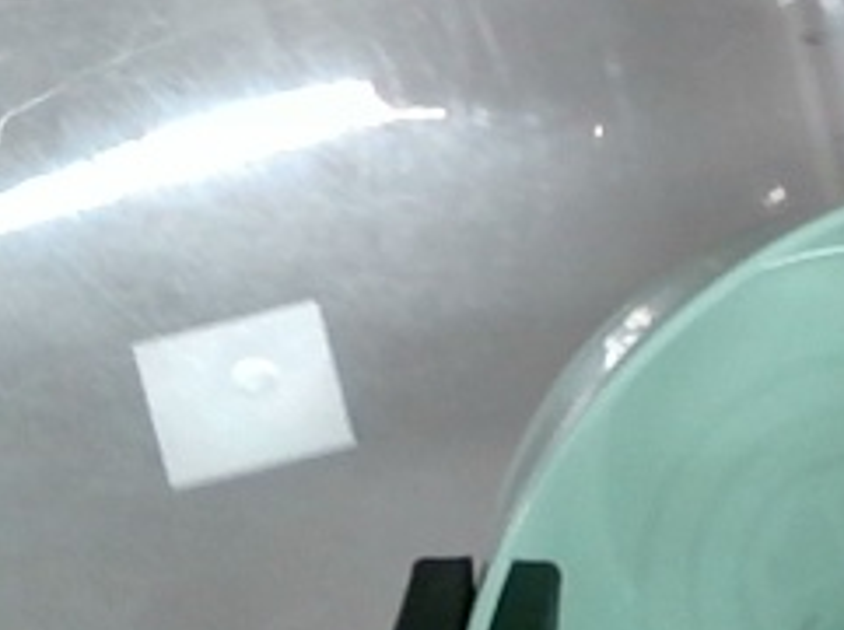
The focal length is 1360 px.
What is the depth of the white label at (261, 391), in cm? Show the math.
Physical size ≈ 4.5 cm
Endpoints: (153, 418), (336, 373)
Size in the image = √((336 − 153)² + (418 − 373)²) = 188 px
Depth = focal length × physical size / size in the image = 1360 × 4.5 / 188 = 32.6 cm
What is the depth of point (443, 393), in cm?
32.3
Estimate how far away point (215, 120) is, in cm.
31.7
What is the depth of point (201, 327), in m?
0.32
